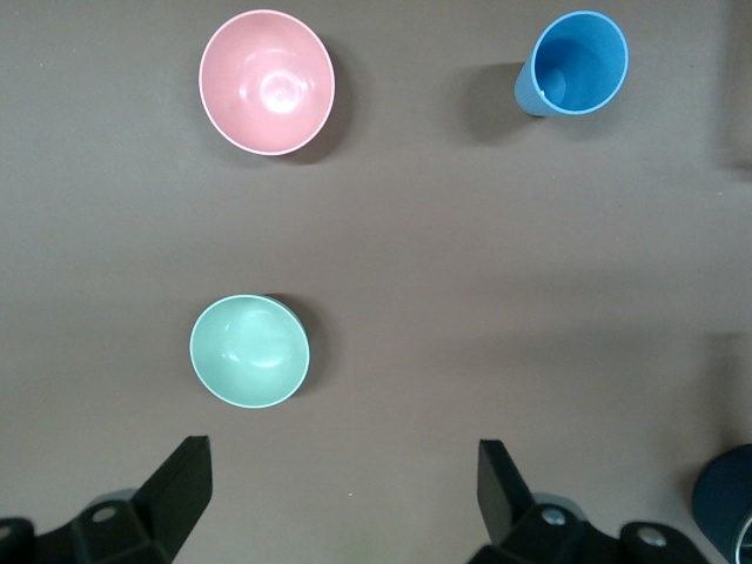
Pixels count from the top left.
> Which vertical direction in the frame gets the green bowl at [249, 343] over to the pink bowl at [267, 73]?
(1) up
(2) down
1
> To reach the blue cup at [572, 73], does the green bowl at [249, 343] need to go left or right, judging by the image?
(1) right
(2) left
1
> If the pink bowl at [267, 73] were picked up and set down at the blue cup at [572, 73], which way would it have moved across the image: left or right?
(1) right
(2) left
1
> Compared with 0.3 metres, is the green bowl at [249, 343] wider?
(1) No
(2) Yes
1
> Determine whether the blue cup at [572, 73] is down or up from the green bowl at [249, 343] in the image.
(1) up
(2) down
1
